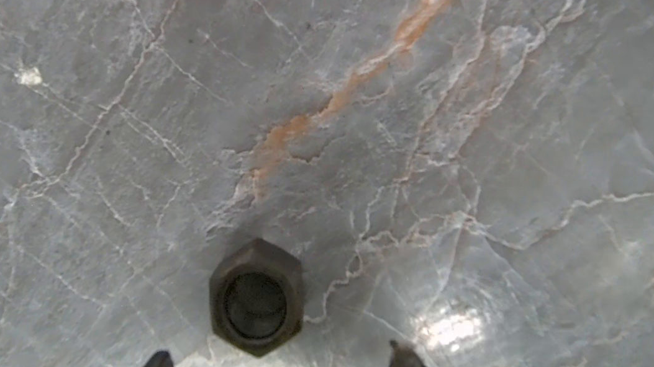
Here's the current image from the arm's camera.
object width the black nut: 0.024 meters.
